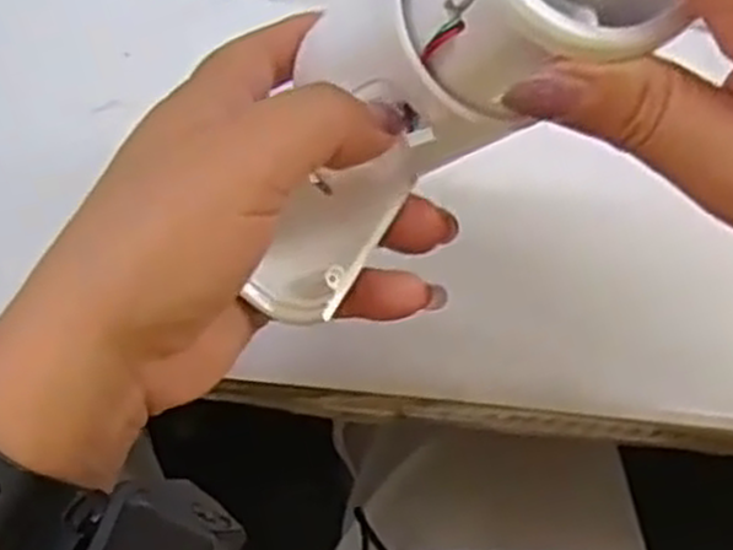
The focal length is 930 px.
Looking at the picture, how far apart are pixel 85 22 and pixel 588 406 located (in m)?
0.252

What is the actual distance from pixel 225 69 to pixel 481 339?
16.0 cm

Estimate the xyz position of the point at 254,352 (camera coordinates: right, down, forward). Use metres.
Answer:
(-0.044, 0.030, 0.361)

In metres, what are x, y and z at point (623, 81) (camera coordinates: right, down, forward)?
(0.051, -0.040, 0.233)

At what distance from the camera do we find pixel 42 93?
0.374 metres

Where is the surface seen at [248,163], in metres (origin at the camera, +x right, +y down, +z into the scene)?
(-0.028, -0.026, 0.222)

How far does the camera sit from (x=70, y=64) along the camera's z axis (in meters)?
0.383

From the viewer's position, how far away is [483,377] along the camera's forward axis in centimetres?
38.2

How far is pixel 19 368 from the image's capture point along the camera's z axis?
0.695 ft

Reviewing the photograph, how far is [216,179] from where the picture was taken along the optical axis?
0.219 metres

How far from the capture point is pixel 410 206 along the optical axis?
277 millimetres

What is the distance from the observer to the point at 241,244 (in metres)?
0.226

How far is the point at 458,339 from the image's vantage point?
38.4 centimetres

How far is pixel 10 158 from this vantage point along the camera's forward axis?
1.173 feet
